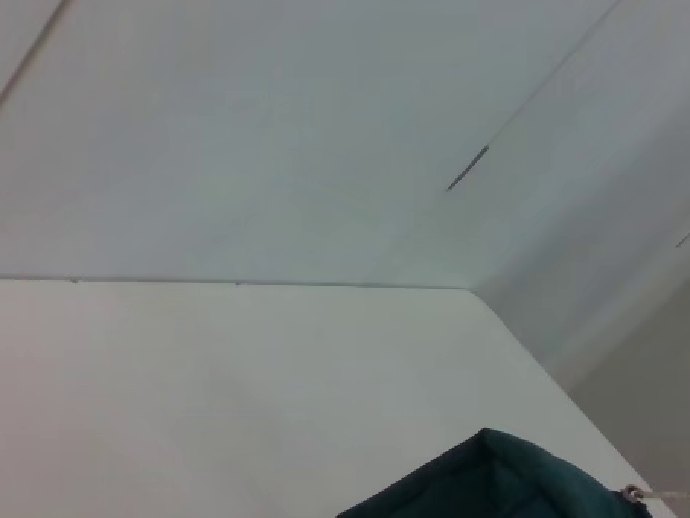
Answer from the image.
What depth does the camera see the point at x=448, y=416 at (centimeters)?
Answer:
65.9 centimetres.
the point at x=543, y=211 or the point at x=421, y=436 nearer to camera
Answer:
The closer one is the point at x=421, y=436.
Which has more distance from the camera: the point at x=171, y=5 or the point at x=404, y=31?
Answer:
the point at x=404, y=31
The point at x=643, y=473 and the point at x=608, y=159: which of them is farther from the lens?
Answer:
It's the point at x=643, y=473.
